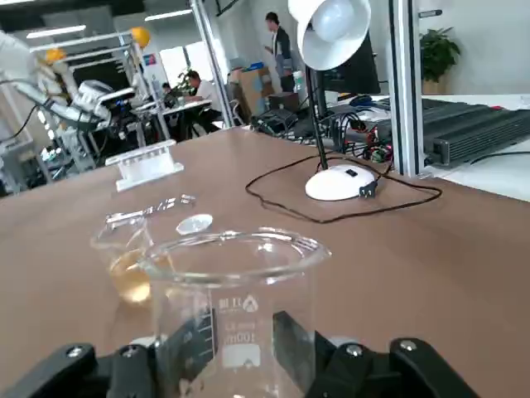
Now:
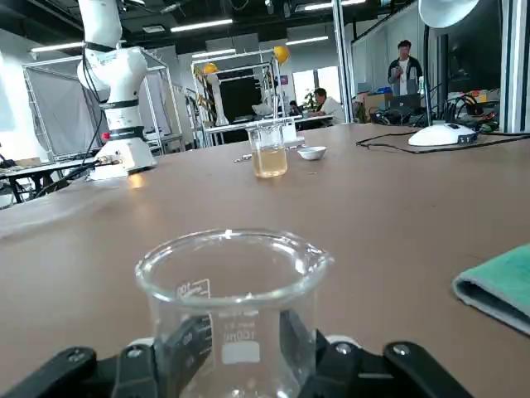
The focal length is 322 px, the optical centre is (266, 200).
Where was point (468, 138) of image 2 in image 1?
[369, 191]
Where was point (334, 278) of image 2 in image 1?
out of view
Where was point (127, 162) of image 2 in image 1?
out of view
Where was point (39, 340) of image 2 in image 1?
out of view
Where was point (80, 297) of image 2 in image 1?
out of view
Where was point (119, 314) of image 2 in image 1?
out of view
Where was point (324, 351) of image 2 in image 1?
on the gripper
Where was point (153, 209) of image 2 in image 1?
out of view
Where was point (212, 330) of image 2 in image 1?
moved
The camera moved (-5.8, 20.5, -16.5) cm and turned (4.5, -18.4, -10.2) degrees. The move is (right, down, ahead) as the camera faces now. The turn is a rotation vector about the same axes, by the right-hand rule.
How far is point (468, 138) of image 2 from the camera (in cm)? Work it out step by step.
In image 1: (369, 191)
Lens distortion: small
Corrected for the turn = (369, 191) rotated by (-4.5, 18.4, 10.2) degrees = (499, 249)
Shift in y = 249 - 138 = 111 px
Pixels from centre = 249 - 200 = 49 px
Depth = (focal length · move down - pixels from centre · move ahead) / shift = (322 · 20.5 - 49 · (-16.5)) / 111 = (6601 - (-808.5)) / 111 = 7409.5 / 111 = 66.8 cm
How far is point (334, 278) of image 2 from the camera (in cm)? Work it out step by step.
In image 1: out of view, so can't triangulate
Depth by eye ≈ 23.5 cm
